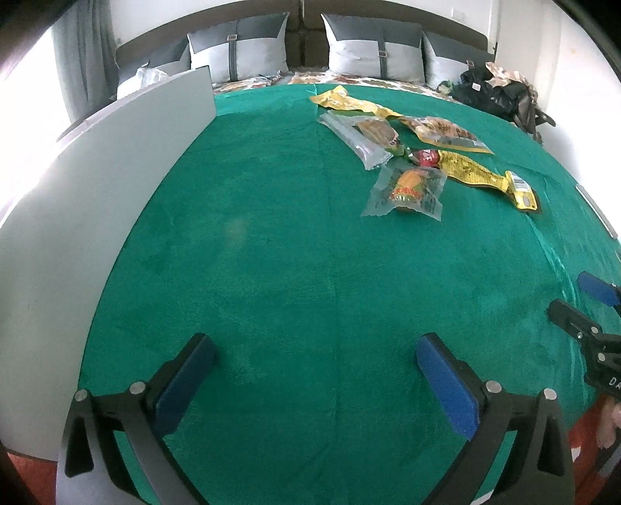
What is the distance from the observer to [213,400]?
96mm

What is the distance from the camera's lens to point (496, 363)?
0.327 feet

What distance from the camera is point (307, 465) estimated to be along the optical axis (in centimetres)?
7.9

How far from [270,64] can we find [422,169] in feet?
4.040

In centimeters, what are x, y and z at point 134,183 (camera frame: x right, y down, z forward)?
(-16.2, -7.5, 16.3)

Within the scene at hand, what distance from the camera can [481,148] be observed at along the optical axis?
251 mm

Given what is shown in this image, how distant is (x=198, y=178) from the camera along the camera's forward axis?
0.208 meters

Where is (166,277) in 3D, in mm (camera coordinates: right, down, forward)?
(-98, 8, 138)

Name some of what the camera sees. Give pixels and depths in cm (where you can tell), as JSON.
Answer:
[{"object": "clear packet", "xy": [407, 191]}, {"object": "green cloth", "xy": [271, 253], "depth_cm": 14.9}]

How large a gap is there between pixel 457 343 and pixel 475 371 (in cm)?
2.0

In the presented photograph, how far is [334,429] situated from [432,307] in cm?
8.5

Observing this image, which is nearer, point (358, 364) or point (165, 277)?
point (358, 364)

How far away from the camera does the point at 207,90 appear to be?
0.904 feet

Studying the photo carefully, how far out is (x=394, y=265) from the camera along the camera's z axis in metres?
0.142

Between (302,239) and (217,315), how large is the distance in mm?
71

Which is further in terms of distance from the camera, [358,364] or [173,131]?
[173,131]

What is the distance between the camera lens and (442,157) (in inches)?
8.26

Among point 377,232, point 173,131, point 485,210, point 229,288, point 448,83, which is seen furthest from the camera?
point 448,83
